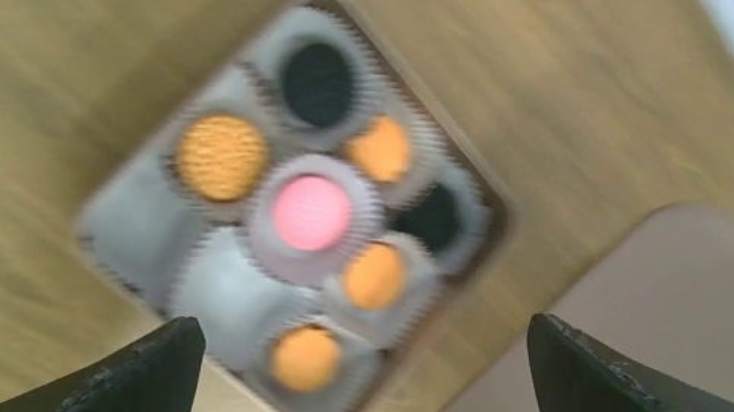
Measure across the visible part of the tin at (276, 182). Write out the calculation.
Real size ≈ 19.3 cm
Edges: (182, 106), (431, 308)
Size in pixels = √((431 - 182)² + (308 - 106)²) = 321 px
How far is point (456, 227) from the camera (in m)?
0.392
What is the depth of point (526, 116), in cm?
42.8
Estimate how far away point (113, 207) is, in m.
0.321
